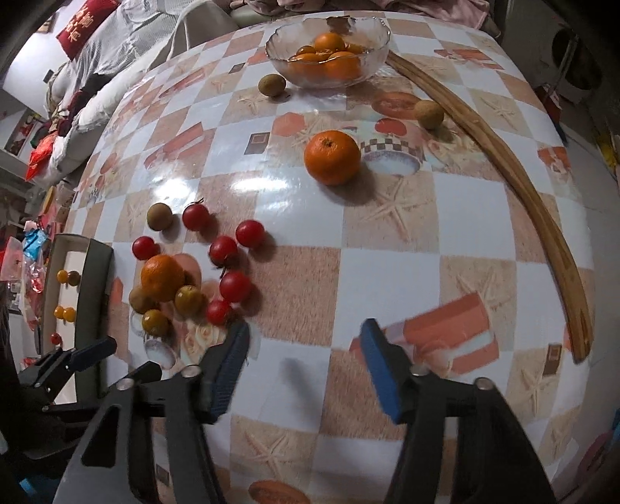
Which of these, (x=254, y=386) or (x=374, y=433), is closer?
(x=374, y=433)

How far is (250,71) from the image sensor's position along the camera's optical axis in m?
0.22

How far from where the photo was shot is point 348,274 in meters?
0.15

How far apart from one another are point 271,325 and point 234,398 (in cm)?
6.4

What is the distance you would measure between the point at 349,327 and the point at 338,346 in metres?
0.01

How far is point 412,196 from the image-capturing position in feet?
0.49

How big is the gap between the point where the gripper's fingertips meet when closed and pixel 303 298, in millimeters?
27

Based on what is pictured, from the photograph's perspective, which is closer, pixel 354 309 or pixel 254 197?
pixel 354 309

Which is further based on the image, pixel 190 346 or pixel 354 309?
pixel 190 346

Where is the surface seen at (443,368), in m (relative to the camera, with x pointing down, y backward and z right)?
(0.065, -0.121, 0.088)

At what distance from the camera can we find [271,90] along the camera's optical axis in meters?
0.19

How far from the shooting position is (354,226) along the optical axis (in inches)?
6.05

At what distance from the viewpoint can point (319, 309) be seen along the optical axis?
0.15m

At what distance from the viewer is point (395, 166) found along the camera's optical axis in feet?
0.51

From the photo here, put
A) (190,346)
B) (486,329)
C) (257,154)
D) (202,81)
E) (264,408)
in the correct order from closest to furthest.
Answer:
(486,329) < (264,408) < (190,346) < (257,154) < (202,81)

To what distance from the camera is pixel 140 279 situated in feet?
0.63

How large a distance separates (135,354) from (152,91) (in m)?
0.45

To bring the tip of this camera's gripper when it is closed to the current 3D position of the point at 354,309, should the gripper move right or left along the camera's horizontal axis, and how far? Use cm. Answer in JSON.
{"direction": "right", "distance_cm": 3.0}

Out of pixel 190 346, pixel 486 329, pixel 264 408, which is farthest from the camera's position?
pixel 190 346

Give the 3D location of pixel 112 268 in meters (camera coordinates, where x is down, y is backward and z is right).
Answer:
(0.004, -0.209, -0.220)

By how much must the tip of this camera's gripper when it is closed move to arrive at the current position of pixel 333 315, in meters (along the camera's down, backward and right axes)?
(-0.005, -0.016, 0.017)

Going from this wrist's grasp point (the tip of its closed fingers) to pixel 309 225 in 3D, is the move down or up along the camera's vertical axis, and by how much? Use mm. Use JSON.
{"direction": "up", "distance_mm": 63}

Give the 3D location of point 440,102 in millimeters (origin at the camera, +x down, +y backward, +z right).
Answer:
(-145, -150, 121)

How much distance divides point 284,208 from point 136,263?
0.534 ft

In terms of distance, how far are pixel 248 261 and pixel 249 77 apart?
0.23m

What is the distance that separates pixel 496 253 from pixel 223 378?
0.18 metres

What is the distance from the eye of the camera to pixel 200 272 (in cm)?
17.5
